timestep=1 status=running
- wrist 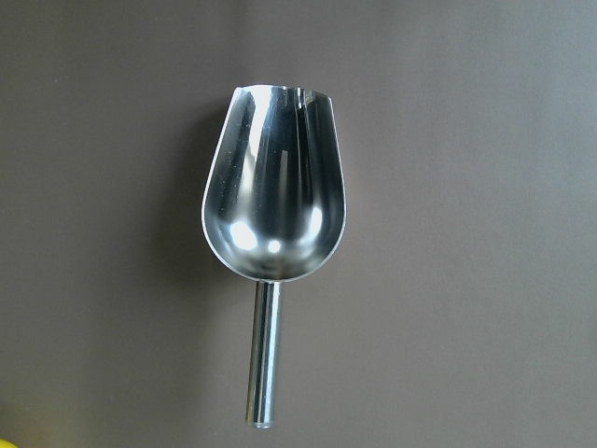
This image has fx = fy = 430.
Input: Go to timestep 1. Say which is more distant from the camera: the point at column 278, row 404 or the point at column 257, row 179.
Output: The point at column 278, row 404.
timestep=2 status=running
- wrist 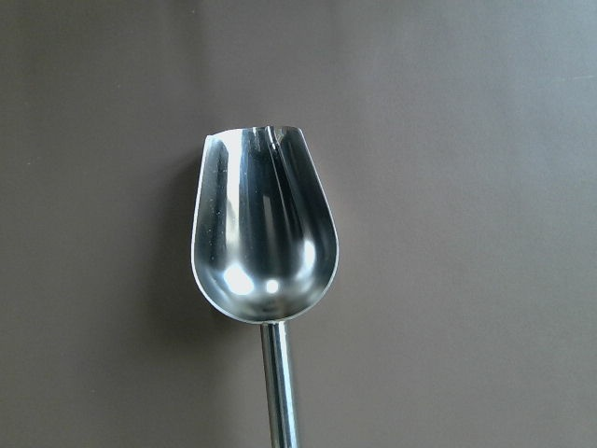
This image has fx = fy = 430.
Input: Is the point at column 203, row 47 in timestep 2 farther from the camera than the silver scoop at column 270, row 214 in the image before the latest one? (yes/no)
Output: Yes.
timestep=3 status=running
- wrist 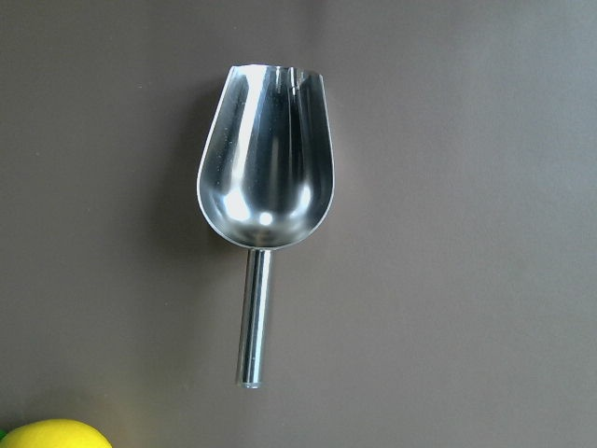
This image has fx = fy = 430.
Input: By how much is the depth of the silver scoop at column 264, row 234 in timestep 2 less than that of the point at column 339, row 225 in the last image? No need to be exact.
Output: 5 cm.
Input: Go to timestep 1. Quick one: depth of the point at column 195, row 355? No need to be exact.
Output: Approximately 33 cm.
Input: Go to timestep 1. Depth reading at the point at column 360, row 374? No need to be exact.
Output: Approximately 34 cm.
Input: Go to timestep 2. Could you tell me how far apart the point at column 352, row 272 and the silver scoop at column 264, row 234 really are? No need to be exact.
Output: Approximately 8 cm.
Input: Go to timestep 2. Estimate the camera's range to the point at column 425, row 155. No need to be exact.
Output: Approximately 33 cm.
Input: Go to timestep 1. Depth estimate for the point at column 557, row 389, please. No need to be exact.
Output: Approximately 34 cm.
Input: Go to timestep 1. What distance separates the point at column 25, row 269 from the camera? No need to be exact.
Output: Approximately 33 cm.
